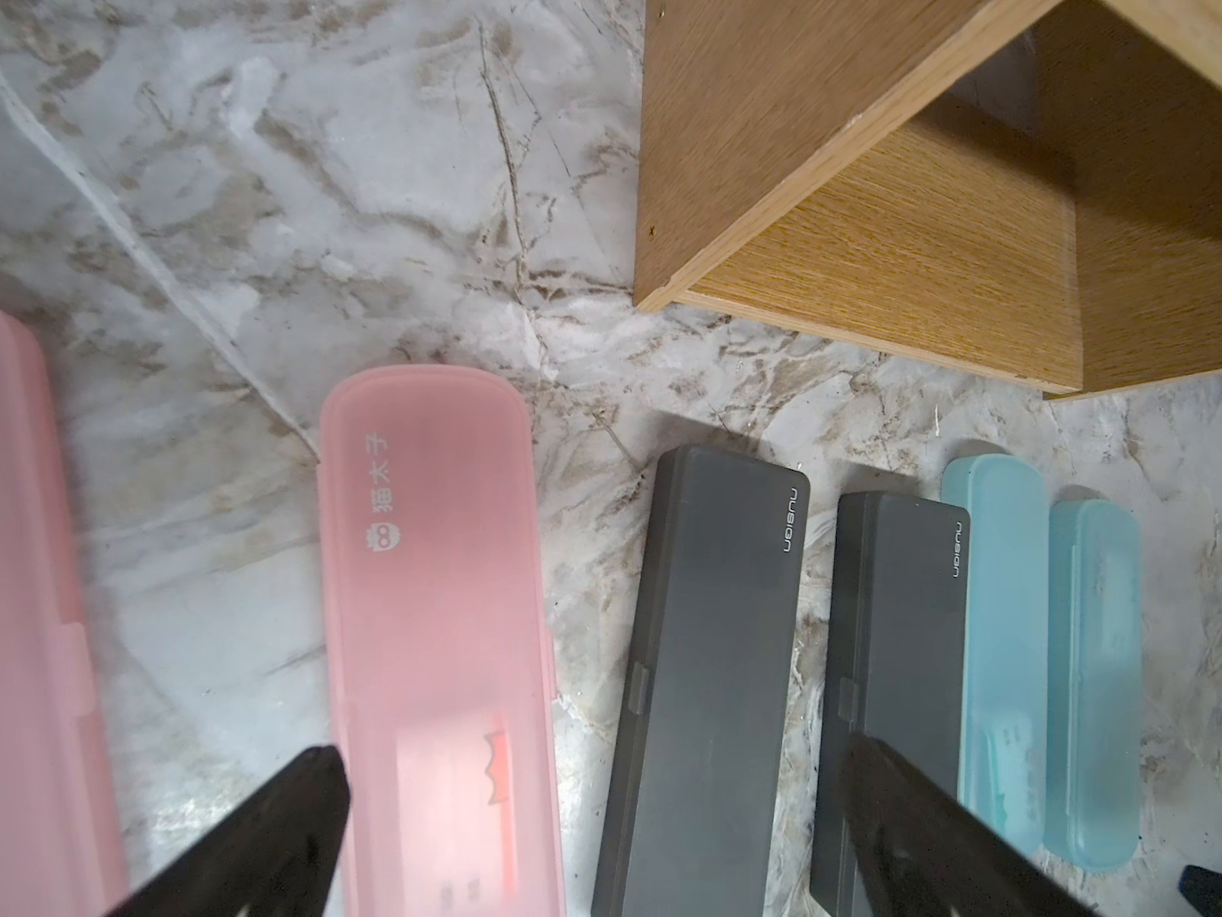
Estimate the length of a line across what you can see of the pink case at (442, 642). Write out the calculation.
Actual span ≈ 7.6 cm
Opposite edges: (328, 649), (549, 637)
Span in the image = √((549 − 328)² + (649 − 637)²) = 221 px
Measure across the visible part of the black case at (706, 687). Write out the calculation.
Actual span ≈ 7.2 cm
Opposite edges: (625, 678), (785, 697)
Span in the image = √((785 − 625)² + (697 − 678)²) = 161 px
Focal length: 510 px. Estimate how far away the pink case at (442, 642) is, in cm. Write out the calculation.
Distance = focal length × actual span ÷ span in the image = 510 × 7.6 ÷ 221 = 17.5 cm
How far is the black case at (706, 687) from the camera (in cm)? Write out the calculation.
Distance = focal length × actual span ÷ span in the image = 510 × 7.2 ÷ 161 = 22.8 cm
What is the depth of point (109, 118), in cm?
16.9
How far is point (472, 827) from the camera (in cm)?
18.2
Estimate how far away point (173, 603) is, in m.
0.169
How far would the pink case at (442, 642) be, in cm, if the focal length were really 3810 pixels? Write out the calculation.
Distance = focal length × actual span ÷ span in the image = 3810 × 7.6 ÷ 221 = 131.0 cm
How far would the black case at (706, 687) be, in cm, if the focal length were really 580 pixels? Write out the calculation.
Distance = focal length × actual span ÷ span in the image = 580 × 7.2 ÷ 161 = 25.9 cm
